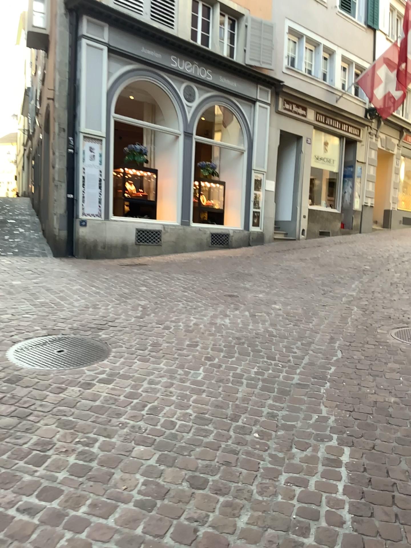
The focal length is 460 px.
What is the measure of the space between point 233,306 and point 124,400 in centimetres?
244

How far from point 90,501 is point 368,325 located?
3400 mm

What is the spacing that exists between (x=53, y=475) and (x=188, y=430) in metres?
0.72

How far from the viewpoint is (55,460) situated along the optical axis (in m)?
2.06

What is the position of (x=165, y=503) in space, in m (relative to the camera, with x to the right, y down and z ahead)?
(-0.16, 0.95, 1.84)

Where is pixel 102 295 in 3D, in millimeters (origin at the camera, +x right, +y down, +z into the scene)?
(-1103, 297, 4941)

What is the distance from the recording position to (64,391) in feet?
8.94

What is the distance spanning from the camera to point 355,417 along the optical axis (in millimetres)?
2623

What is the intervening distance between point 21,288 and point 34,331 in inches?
52.0

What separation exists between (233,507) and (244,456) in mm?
373

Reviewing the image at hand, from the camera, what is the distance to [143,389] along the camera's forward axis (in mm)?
2842

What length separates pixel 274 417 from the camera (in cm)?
262

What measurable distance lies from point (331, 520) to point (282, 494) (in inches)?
8.9

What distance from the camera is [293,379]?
319 cm

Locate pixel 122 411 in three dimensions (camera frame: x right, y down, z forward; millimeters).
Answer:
(-462, 799, 2553)

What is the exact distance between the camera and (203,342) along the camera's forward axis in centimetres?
378

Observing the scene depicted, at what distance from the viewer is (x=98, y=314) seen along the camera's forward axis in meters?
4.29

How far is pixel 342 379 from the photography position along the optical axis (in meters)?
3.18
